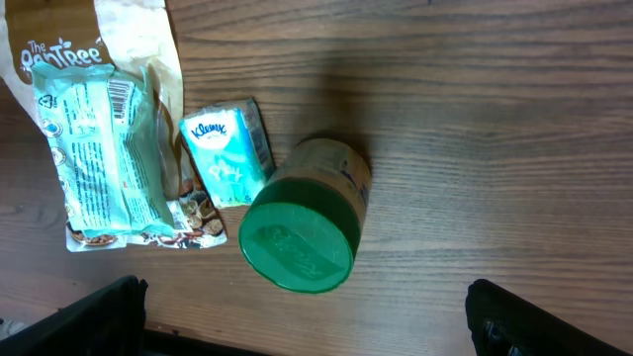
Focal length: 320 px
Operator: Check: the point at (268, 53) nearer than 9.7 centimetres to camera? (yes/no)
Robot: No.
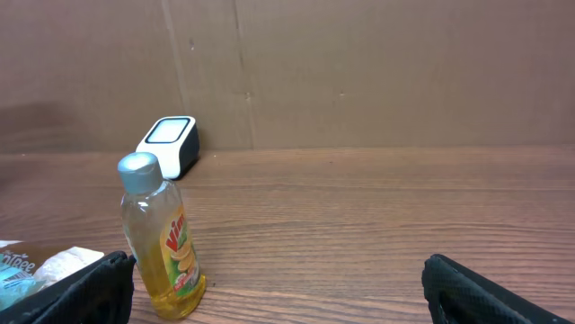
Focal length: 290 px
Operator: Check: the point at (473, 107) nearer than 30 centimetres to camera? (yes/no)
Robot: No.
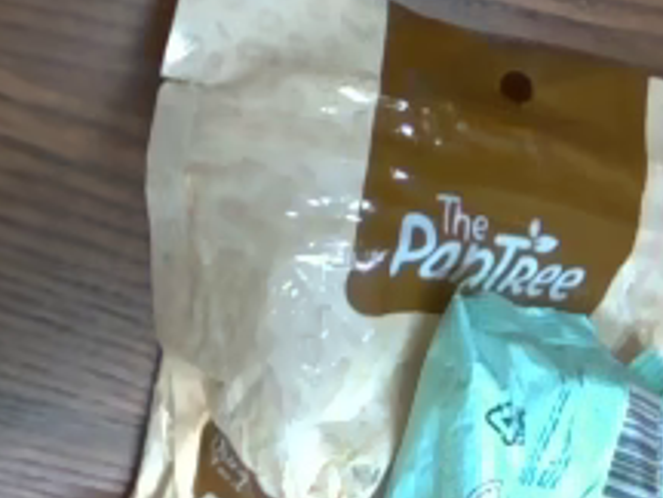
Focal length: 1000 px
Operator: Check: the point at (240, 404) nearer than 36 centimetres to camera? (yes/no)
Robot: Yes.
